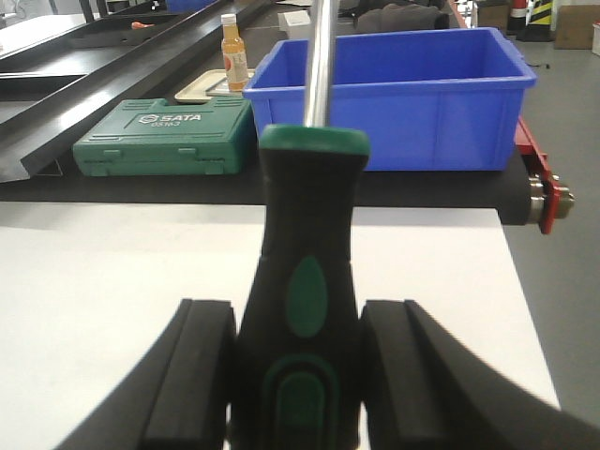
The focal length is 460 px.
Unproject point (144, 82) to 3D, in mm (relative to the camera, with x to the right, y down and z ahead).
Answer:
(-417, -347, 1266)

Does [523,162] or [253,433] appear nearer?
[253,433]

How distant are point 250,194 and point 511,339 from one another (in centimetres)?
51.8

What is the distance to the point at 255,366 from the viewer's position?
0.097m

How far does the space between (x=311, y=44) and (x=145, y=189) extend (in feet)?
2.653

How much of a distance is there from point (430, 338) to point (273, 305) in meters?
0.032

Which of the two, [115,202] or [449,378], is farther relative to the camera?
[115,202]

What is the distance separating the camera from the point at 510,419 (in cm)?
6.8

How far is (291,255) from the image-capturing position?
98 mm

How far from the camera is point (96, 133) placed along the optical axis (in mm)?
978

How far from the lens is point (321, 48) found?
0.203m

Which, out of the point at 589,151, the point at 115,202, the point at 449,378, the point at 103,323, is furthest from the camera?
the point at 589,151

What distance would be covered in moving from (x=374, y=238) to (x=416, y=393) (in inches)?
27.30

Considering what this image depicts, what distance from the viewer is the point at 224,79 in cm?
142.3

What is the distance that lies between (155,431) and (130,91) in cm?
125.0

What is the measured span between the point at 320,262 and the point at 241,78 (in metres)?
1.287

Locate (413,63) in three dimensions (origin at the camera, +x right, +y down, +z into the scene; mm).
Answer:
(260, -333, 1054)

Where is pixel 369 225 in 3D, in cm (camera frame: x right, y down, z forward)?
(12.3, 2.6, 80.0)

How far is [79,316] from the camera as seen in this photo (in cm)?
68.4

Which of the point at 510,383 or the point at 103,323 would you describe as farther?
the point at 103,323

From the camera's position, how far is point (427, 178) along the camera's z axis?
0.849 meters

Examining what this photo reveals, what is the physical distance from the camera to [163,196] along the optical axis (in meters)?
0.934

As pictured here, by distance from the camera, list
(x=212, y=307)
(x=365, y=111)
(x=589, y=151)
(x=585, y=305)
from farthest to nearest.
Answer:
(x=589, y=151) → (x=585, y=305) → (x=365, y=111) → (x=212, y=307)
